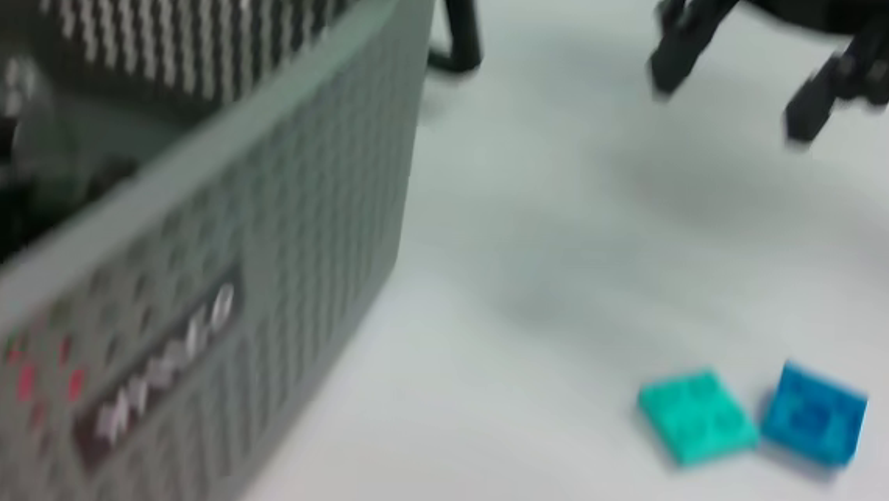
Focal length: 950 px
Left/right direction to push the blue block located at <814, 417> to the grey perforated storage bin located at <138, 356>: left.
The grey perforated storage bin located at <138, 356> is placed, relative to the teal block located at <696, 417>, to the left in this shot.
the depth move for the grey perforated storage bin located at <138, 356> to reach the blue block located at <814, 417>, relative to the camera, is farther
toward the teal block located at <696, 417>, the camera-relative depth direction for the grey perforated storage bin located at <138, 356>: farther
